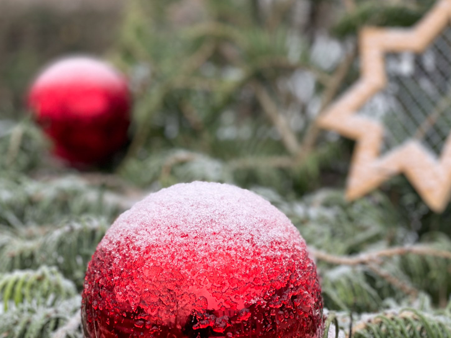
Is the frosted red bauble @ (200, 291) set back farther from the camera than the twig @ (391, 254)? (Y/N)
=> N
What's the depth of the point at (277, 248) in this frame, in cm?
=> 31.9 cm
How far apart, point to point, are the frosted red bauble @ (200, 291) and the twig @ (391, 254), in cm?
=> 12.1 cm
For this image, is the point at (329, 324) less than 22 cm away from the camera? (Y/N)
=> N
